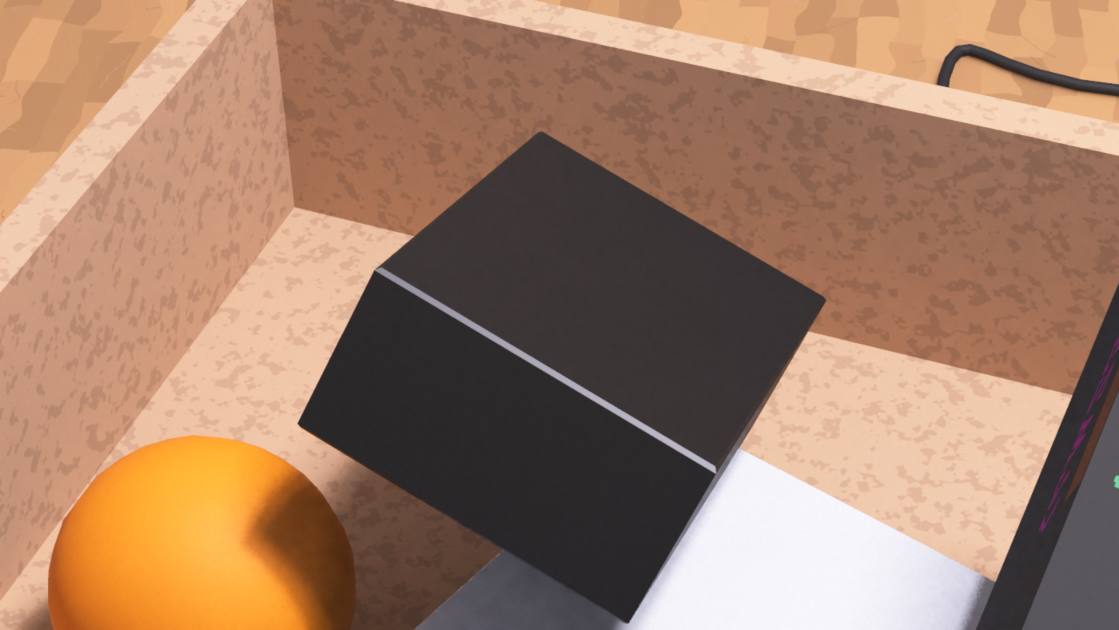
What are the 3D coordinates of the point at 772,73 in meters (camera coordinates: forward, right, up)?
(0.621, 0.049, 0.055)

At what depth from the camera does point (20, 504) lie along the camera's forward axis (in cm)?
59.8

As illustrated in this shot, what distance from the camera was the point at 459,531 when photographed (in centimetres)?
61.3

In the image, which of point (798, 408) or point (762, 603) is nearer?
point (762, 603)

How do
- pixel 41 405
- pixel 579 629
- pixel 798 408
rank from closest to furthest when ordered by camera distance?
1. pixel 579 629
2. pixel 41 405
3. pixel 798 408

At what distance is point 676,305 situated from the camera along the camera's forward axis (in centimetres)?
53.8

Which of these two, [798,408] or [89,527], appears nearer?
[89,527]

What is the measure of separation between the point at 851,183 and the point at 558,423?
0.530 feet

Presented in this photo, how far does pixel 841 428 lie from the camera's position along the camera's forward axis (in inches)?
25.04

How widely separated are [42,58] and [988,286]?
28.3 centimetres

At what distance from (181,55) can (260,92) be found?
0.039m

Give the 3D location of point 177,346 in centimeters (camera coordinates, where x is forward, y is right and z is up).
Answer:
(65.5, -9.2, -0.8)

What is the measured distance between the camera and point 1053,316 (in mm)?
630

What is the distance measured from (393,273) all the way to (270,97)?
19.1 centimetres

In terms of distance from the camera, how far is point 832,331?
65.9 centimetres

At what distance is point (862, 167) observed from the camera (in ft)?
2.047

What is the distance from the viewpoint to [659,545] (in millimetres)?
492
